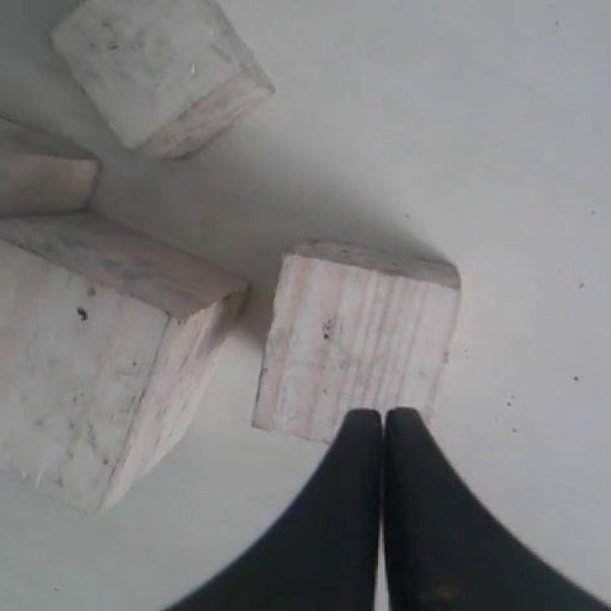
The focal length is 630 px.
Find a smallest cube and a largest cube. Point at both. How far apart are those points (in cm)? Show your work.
Smallest cube: at (166, 69), depth ≈ 17.1 cm
Largest cube: at (99, 321), depth ≈ 16.2 cm
Difference in the image plane ≈ 6.9 cm
Depth difference = 17.1 − 16.2 = 0.9 cm
Distance = √(difference in the image plane² + depth difference²) = √(6.9² + 0.9²) = 7.0 cm
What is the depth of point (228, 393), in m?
0.225
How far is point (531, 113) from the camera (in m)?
0.202
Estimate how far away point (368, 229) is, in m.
0.212
